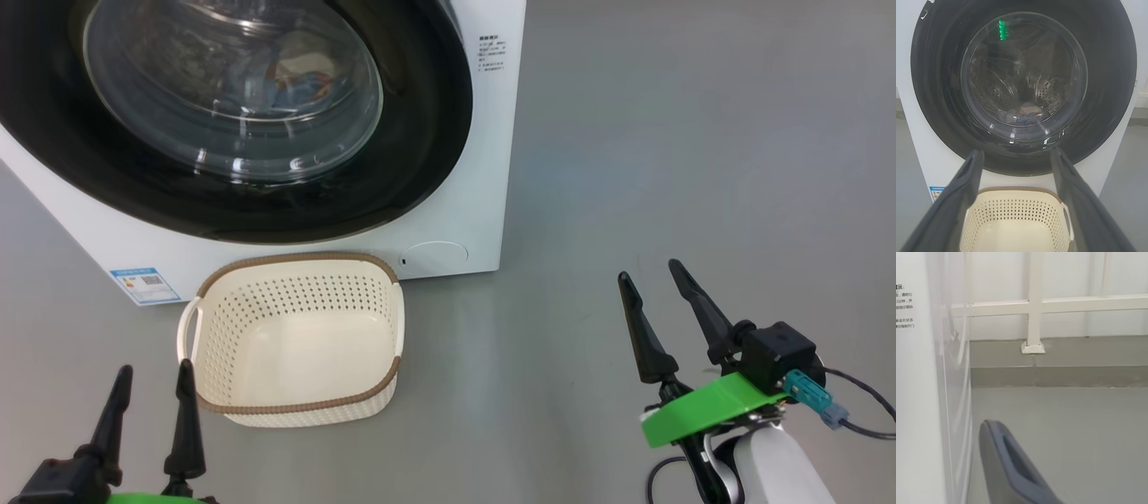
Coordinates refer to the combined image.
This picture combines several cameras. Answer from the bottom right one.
What's the depth to pixel 958,479, in meters? 0.566 m
Is pixel 1134,311 located more distant from the camera compared to pixel 1135,414? yes
Work out how far pixel 1145,345 is from the camera's viewpoint. [meters] 1.214 m
